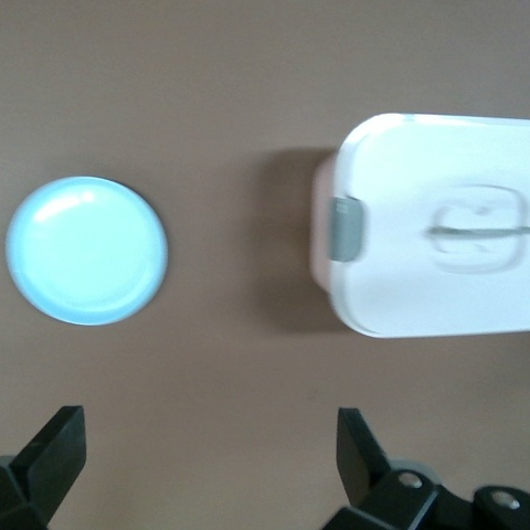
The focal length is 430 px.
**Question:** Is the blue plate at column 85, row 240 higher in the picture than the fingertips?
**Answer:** yes

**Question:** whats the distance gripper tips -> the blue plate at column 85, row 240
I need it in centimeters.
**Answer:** 42.5 centimeters

